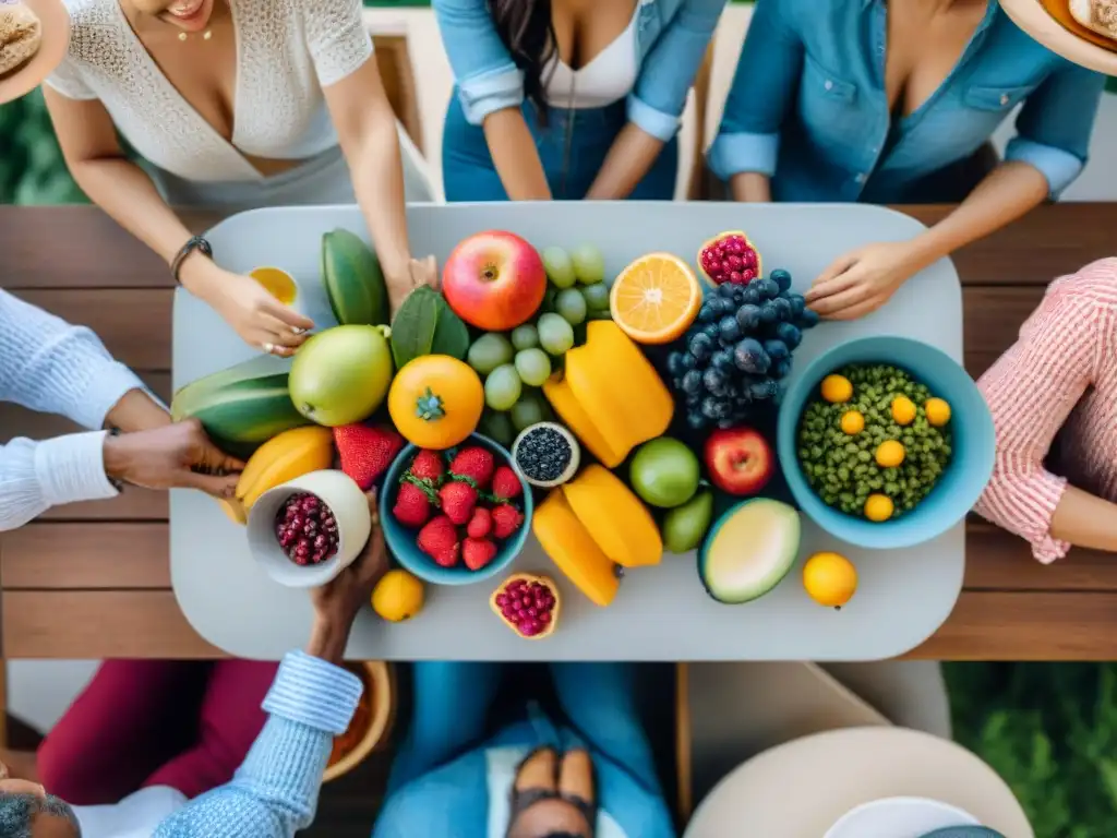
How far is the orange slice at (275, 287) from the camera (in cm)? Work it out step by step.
Endpoints: (254, 269), (294, 304)
True size ≈ 6.9 cm
Apparent size = √((294 − 254)² + (304 − 269)²) = 53 px
Focal length ≈ 800 px
Distance from the camera = focal length × true size ÷ apparent size = 800 × 6.9 ÷ 53 = 104.2 cm
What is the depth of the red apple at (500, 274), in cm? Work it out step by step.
Endpoints: (441, 281), (547, 281)
True size ≈ 11.7 cm
Apparent size = 547 − 441 = 106 px
Distance from the camera = focal length × true size ÷ apparent size = 800 × 11.7 ÷ 106 = 88.3 cm
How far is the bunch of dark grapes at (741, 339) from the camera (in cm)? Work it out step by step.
Endpoints: (788, 272), (688, 424)
True size ≈ 19.0 cm
Apparent size = √((788 − 688)² + (424 − 272)²) = 182 px
Distance from the camera = focal length × true size ÷ apparent size = 800 × 19.0 ÷ 182 = 83.5 cm
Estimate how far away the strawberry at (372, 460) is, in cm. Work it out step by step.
Endpoints: (334, 442), (403, 442)
True size ≈ 8.0 cm
Apparent size = 403 − 334 = 69 px
Distance from the camera = focal length × true size ÷ apparent size = 800 × 8.0 ÷ 69 = 92.8 cm
